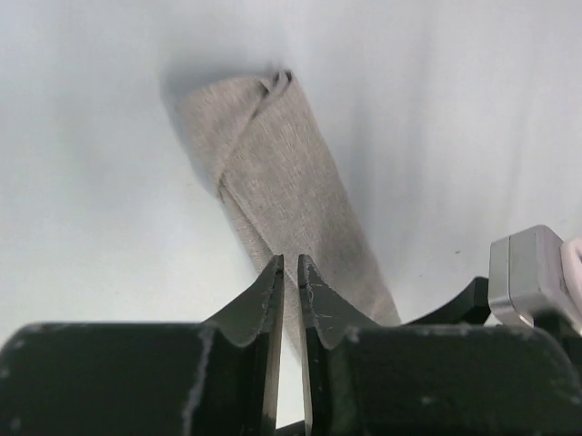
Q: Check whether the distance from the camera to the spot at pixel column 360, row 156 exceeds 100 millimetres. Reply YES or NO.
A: YES
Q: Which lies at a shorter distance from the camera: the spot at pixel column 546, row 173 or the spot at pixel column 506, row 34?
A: the spot at pixel column 506, row 34
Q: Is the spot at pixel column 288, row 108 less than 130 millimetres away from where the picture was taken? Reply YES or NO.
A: NO
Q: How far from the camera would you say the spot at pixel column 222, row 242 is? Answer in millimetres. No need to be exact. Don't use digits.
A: two hundred fifty-seven millimetres
